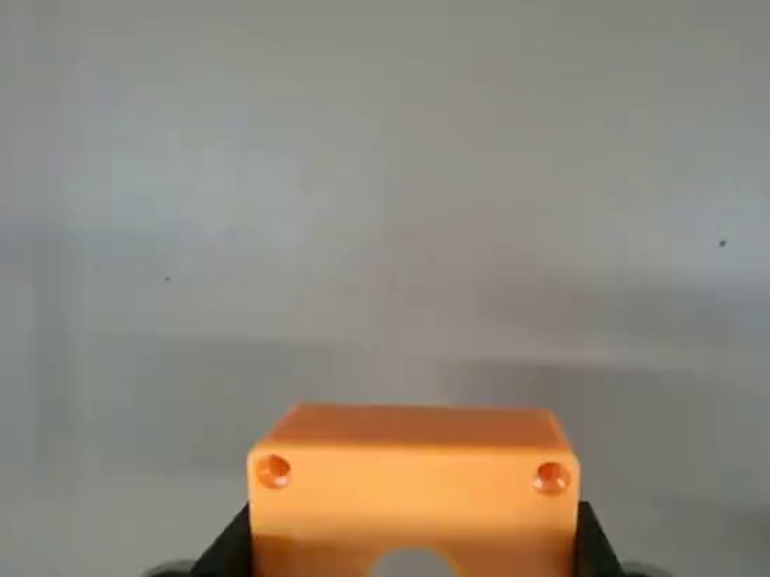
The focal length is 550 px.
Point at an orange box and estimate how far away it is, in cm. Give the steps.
Pixel: (353, 483)
Edges: (252, 535), (573, 535)
Size in pixels = 573 − 252 = 321 px
True size ≈ 7.4 cm
Depth = focal length × true size ÷ size in pixels = 550 × 7.4 ÷ 321 = 12.7 cm
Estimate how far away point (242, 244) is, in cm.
29.1
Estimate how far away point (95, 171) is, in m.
0.28
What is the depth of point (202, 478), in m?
0.31
